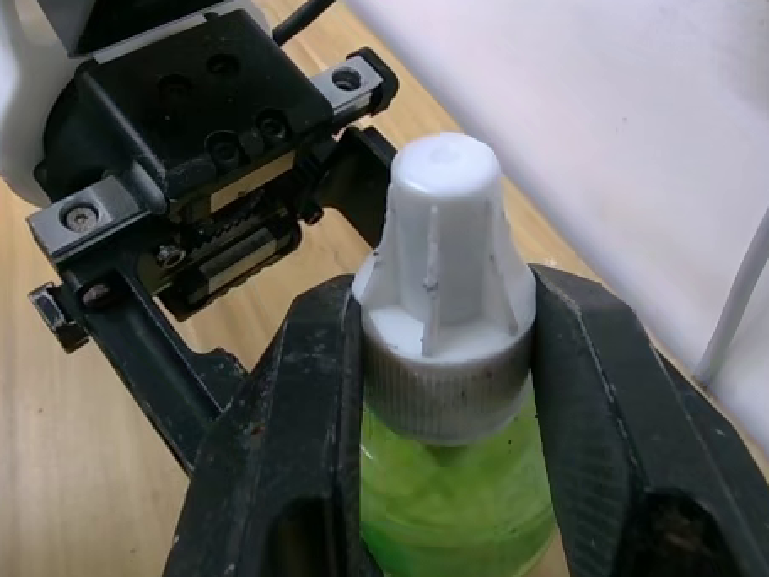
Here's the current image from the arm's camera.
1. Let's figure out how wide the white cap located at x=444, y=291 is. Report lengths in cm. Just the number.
2.3
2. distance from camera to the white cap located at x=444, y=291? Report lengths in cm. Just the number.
8.0
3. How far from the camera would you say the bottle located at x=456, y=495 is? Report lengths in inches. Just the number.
3.8
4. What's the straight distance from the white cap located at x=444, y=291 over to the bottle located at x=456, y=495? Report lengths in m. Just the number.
0.035
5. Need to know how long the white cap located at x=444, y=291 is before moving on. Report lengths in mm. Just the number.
42
